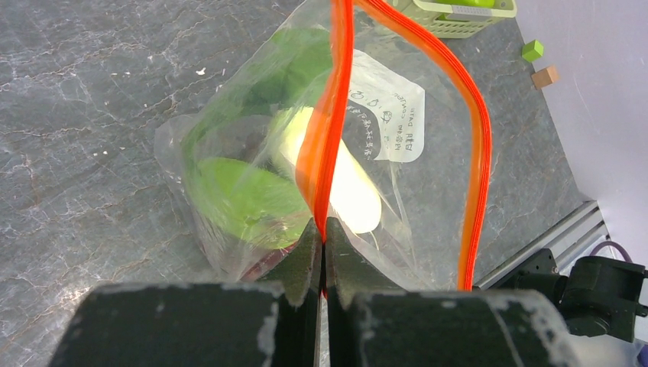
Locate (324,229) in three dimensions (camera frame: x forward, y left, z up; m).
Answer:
(0.125, 0.002, -0.017)

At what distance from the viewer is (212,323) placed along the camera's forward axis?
33mm

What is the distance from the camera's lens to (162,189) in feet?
0.98

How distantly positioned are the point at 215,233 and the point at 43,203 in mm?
133

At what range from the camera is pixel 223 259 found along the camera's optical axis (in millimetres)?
309

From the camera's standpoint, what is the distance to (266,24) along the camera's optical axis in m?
0.38

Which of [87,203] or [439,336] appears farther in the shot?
[87,203]

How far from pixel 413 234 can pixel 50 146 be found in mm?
380

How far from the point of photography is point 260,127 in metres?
0.34

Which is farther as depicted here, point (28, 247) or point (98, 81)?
point (98, 81)

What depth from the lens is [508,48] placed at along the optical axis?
0.60 meters

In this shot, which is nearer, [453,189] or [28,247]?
[28,247]

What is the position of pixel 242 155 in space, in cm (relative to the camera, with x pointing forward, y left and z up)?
(33.1, 8.7, 2.9)

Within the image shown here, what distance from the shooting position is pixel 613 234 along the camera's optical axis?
0.64 meters

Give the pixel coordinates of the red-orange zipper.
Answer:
(328,130)

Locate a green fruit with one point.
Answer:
(244, 200)

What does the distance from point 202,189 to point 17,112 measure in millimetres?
152

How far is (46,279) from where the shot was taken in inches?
9.91

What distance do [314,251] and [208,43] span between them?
1.032ft

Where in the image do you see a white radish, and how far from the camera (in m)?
(348, 183), 0.275 m
